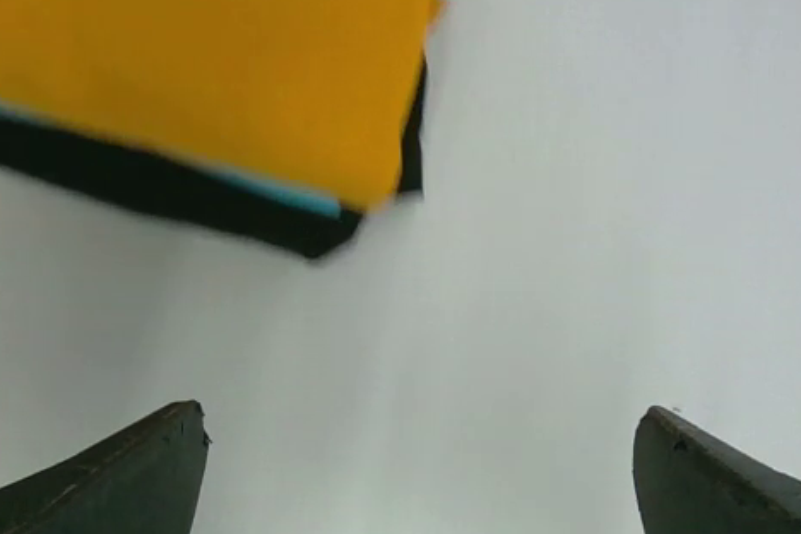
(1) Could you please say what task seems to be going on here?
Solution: Possibly handling folded fabric
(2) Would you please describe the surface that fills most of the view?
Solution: It is a plain, smooth-looking, pale grey or white surface.
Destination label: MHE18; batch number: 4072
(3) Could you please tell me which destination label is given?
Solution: MHE18
(4) How distant is the spot seen at (67, 24) from the gripper fingertips, in centimetres?
Solution: 21.0 centimeters.
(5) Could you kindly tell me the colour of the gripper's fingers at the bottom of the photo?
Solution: The gripper's fingers look dark grey, with brownish worn edges.
